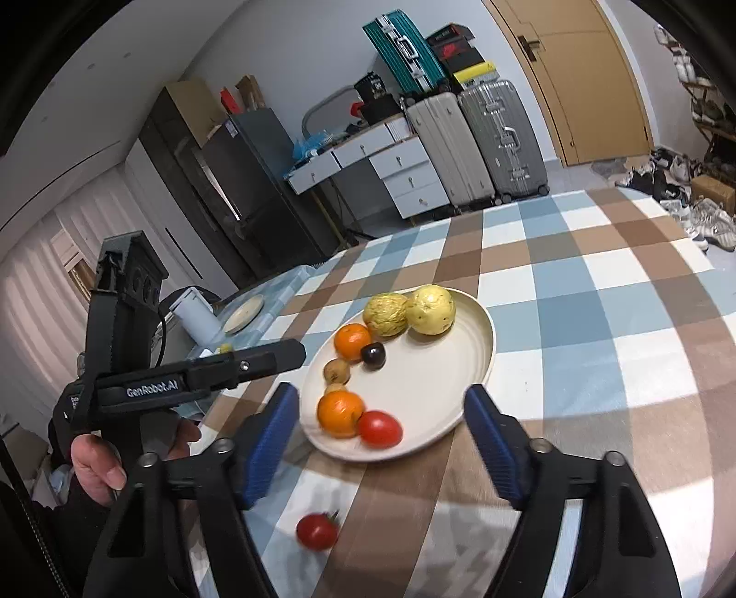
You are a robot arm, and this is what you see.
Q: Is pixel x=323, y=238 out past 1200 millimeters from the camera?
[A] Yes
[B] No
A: A
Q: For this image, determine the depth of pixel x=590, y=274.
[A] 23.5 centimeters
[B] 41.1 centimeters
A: A
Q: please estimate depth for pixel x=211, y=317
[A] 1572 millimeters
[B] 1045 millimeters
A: B
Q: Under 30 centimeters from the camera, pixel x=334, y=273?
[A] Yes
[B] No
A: B
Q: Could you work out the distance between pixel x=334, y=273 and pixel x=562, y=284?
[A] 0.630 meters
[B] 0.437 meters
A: B
